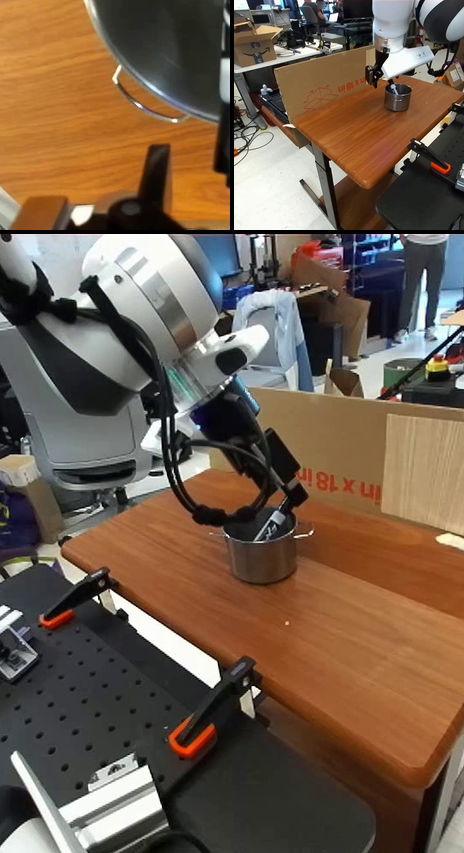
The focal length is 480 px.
### Checking: how far is pixel (215, 102) from pixel (216, 219)?
1: 0.14 m
2: 0.19 m
3: 0.27 m
2

### how far away is pixel (140, 6) from the camera in this shot
1: 0.07 m
2: 0.18 m
3: 0.11 m
4: 0.04 m
2

### Estimate depth: pixel (100, 217).
1: 0.12 m
2: 0.26 m
1

### Between pixel (132, 128) and pixel (221, 94), which is at greater depth?
1: pixel (132, 128)
2: pixel (221, 94)
1

### Pixel (140, 6) is how far from pixel (100, 217)?
1: 0.09 m
2: 0.21 m
3: 0.14 m
4: 0.06 m
1

### For my depth test, please say which of pixel (191, 28) and pixel (216, 219) is the farther object.
1: pixel (216, 219)
2: pixel (191, 28)
1

### What is the Euclidean distance between pixel (191, 28) and pixel (221, 94)?
1: 0.25 m
2: 0.12 m
3: 0.05 m
4: 0.03 m
3

### Checking: how far is pixel (215, 102) from my camera right now?
1: 0.17 m
2: 0.27 m
3: 0.11 m
4: 0.07 m
1

